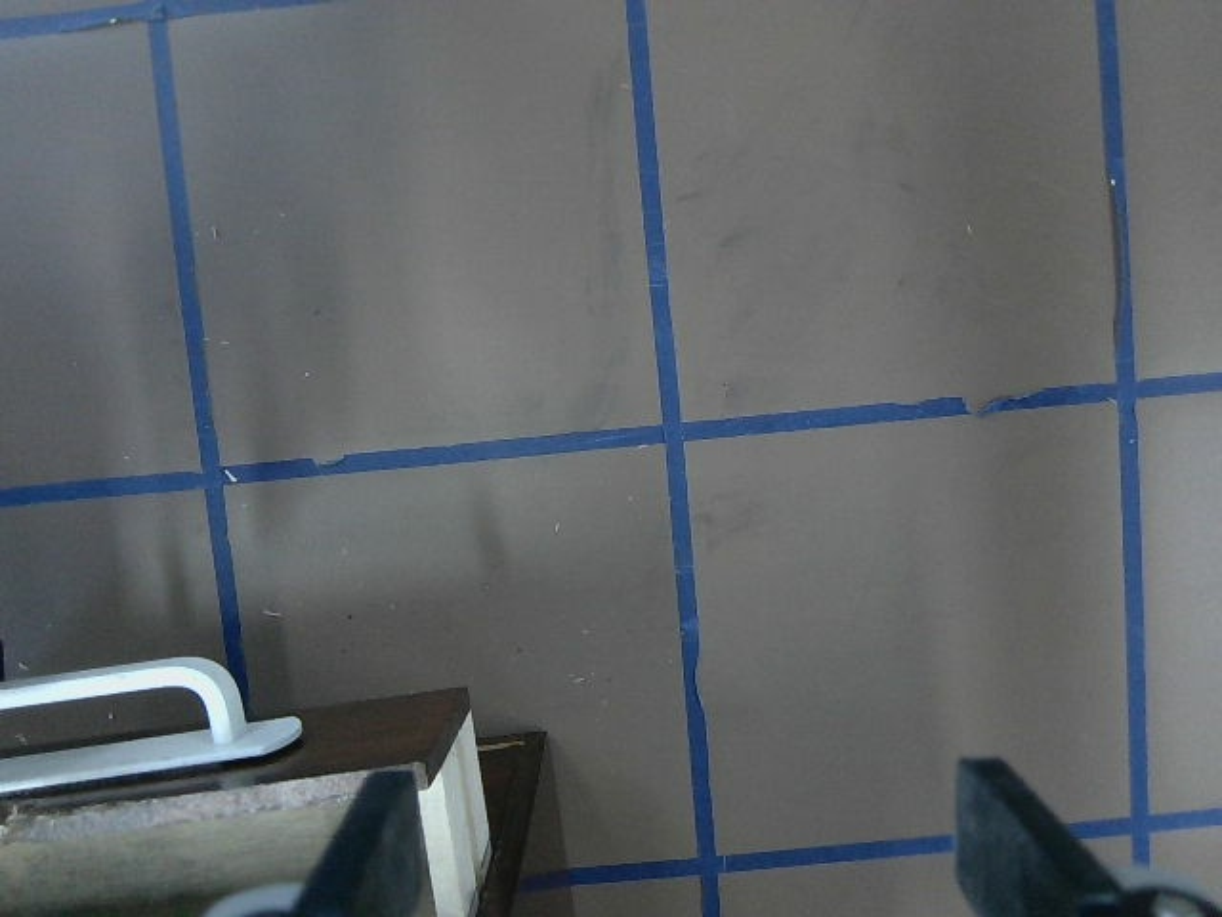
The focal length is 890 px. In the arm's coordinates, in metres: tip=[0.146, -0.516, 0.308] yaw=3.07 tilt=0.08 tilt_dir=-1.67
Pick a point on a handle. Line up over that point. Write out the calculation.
Handle: pixel (193, 673)
Where the gripper would land: (642, 553)
Offset right in the picture ≈ -0.182 m
Offset up in the picture ≈ -0.029 m
Picture right, in the arm's axes = (cos(yaw), sin(yaw)) = (cos(3.07), sin(3.07)) = (-0.997, 0.072)
Picture up, in the arm's axes = (-sin(yaw), cos(yaw)) = (-0.072, -0.997)
Move = offset right × picture right + offset up × picture up = -0.182 × (-0.997, 0.072) + (-0.029) × (-0.072, -0.997) = (0.184, 0.016) m
New position = tip + move = (0.146, -0.516) + (0.184, 0.016) = (0.330, -0.500) m
Length of the move = √(0.184² + 0.016²) = 0.185 m
Lined up to begin with (within 0.02 m)? 0.185 ≥ 0.02, so no
